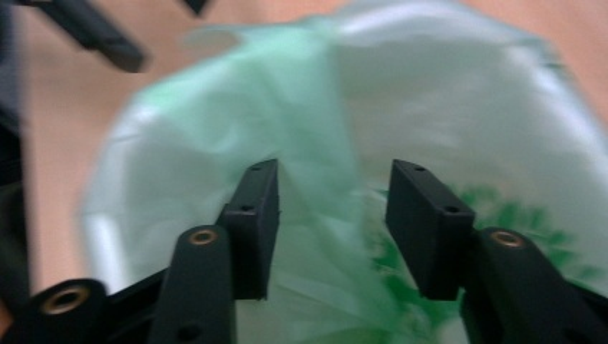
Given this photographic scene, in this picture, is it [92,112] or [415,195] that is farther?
[92,112]

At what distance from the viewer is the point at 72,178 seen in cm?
22.8

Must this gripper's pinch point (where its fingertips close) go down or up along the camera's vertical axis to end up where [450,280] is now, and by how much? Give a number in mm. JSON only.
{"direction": "down", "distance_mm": 18}

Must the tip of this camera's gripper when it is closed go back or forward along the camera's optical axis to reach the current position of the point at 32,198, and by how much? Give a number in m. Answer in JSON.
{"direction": "forward", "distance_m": 0.110}

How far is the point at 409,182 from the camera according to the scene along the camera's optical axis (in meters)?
0.090

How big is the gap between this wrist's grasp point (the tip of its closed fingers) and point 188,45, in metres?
0.224

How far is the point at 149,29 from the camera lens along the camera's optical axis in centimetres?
27.1

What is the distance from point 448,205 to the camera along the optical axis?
0.250 ft

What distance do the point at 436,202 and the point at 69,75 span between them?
298 mm

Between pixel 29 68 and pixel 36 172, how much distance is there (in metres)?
0.093

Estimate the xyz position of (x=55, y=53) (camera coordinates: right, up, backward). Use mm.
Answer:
(-207, 99, -258)

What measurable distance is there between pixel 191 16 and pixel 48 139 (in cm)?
15.5

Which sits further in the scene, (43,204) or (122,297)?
(43,204)

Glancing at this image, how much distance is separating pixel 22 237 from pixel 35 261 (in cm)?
6.0

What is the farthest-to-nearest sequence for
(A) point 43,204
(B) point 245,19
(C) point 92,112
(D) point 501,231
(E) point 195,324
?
(B) point 245,19 → (C) point 92,112 → (A) point 43,204 → (D) point 501,231 → (E) point 195,324

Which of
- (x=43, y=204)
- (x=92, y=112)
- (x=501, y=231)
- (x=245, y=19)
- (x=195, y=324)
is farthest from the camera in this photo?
(x=245, y=19)

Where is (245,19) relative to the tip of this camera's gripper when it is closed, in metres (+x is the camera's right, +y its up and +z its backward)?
(-0.060, 0.147, -0.169)

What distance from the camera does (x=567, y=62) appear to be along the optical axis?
11.48 inches

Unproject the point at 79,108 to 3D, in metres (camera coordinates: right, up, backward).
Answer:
(-0.177, 0.051, -0.245)

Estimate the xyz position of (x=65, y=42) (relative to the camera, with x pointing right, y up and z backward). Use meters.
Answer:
(-0.201, 0.111, -0.261)

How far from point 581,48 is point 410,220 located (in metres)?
0.344

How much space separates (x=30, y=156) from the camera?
23.1cm

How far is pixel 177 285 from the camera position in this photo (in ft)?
0.176

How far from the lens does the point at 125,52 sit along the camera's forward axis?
0.121m

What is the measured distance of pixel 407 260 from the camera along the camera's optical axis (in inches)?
3.51

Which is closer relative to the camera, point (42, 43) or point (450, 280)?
point (450, 280)

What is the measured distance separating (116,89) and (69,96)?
3.7 centimetres
